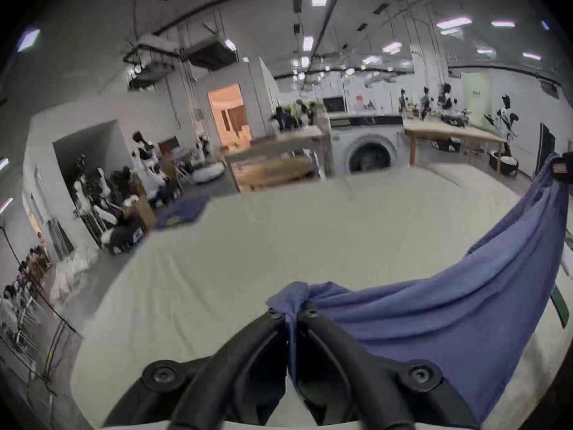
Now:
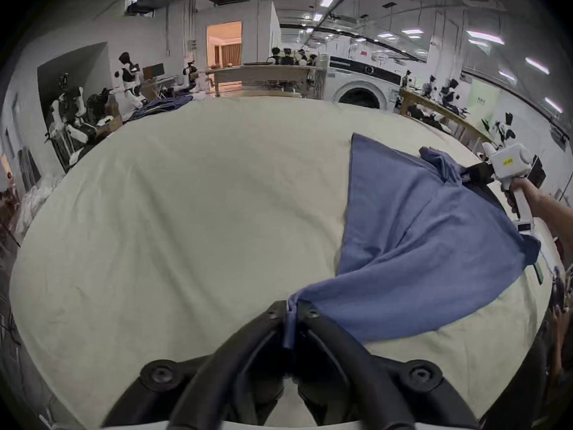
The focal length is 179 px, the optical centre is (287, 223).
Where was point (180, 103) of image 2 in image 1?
[197, 211]
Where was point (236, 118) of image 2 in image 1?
[253, 249]
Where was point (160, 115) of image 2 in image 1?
[181, 227]
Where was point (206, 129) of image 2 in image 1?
[228, 271]
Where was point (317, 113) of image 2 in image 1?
[330, 216]
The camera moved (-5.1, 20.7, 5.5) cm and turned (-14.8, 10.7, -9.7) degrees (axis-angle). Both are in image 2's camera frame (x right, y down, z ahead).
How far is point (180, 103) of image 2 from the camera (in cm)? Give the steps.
In image 1: (197, 211)
Lens distortion: too large to triangulate
Depth by eye ~ 57.1 cm
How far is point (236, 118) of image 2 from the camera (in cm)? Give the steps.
In image 1: (253, 249)
Lens distortion: too large to triangulate
Depth by eye ~ 42.5 cm
